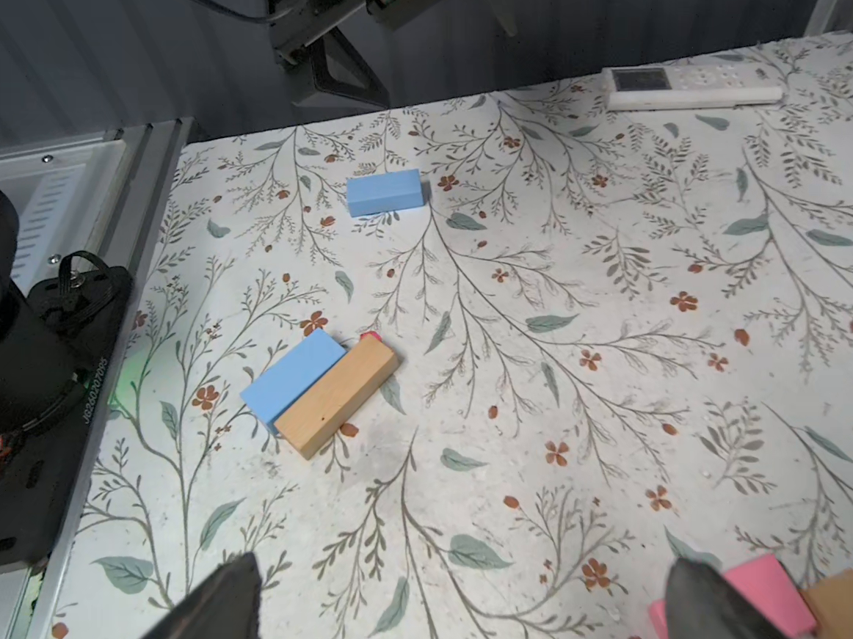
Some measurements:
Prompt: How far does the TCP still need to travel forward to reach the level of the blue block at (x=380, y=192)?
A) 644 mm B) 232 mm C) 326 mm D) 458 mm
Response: C)

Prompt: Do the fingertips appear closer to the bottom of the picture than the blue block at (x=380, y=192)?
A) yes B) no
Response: A)

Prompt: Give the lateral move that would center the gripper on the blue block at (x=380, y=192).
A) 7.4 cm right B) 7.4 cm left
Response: B)

